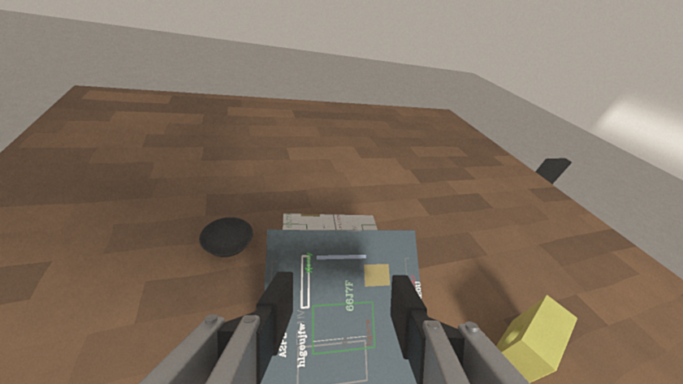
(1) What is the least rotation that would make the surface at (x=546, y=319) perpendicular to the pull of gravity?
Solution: 0°.
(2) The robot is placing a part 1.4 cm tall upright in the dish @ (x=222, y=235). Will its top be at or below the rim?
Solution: No.
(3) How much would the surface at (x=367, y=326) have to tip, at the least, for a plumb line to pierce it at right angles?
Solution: 34°.
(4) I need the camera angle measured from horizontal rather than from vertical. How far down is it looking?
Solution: 39°.
